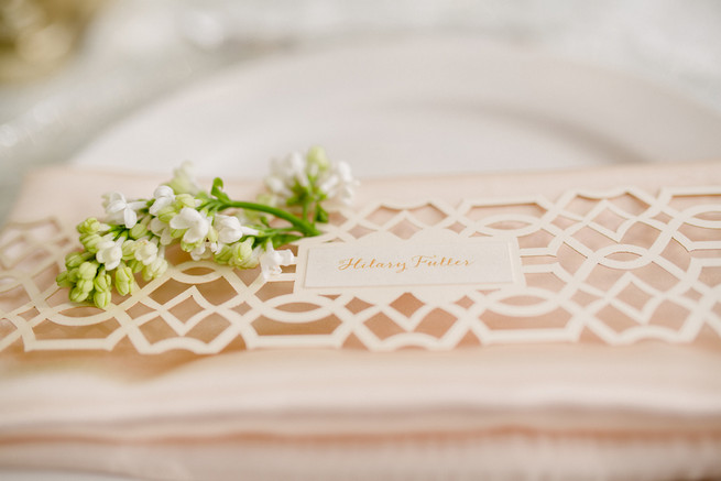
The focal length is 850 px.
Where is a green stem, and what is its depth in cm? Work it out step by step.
Location: (277, 214)
Endpoints: (222, 201), (319, 231)
Apparent size = √((319 - 222)² + (231 - 201)²) = 102 px
Physical size ≈ 2.9 cm
Distance from the camera = focal length · physical size / apparent size = 850 · 2.9 / 102 = 24.2 cm
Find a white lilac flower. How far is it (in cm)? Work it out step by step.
Location: (314, 171)
Endpoints: (265, 177), (357, 182)
Apparent size = √((357 - 265)² + (182 - 177)²) = 92 px
Physical size ≈ 2.7 cm
Distance from the camera = focal length · physical size / apparent size = 850 · 2.7 / 92 = 24.9 cm
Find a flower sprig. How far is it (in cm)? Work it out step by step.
Location: (204, 227)
Endpoints: (58, 275), (356, 183)
Apparent size = √((356 - 58)² + (275 - 183)²) = 312 px
Physical size ≈ 8.4 cm
Distance from the camera = focal length · physical size / apparent size = 850 · 8.4 / 312 = 22.9 cm
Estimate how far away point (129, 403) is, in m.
0.210
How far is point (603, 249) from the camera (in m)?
0.229
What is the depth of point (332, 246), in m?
0.240
